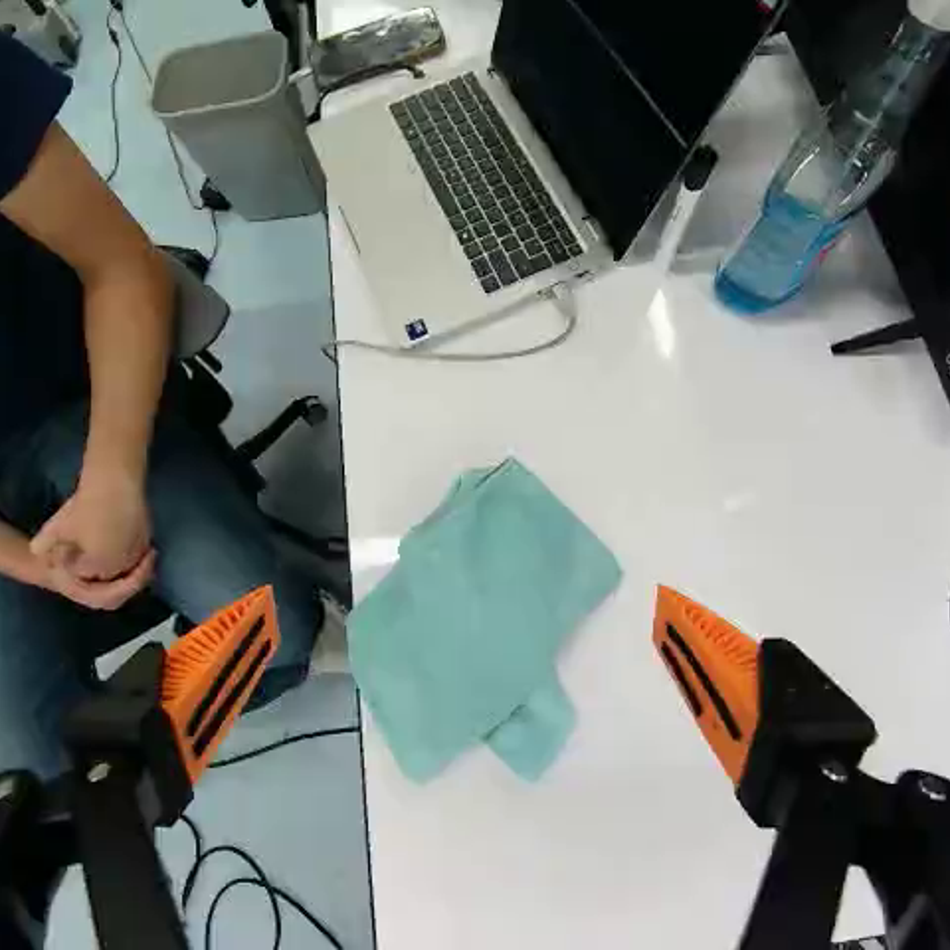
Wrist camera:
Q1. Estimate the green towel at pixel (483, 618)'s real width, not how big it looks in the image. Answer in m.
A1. 0.162 m

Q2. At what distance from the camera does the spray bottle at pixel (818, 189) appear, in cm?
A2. 32.1 cm

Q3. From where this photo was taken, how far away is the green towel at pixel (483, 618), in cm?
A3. 36.3 cm

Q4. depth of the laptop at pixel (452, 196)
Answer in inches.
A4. 19.1 in

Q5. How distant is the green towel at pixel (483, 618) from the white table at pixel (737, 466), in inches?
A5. 9.8 in

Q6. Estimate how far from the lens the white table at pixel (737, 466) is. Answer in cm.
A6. 40.0 cm

